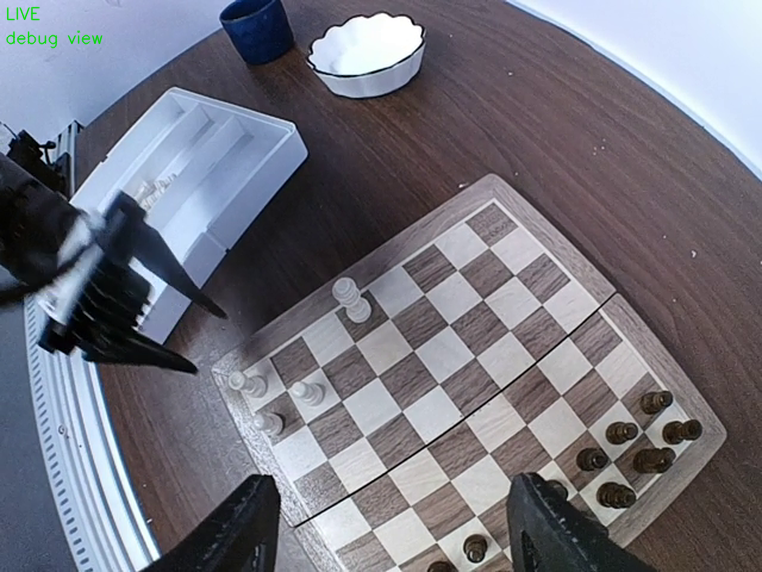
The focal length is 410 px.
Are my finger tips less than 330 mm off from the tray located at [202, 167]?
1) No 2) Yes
1)
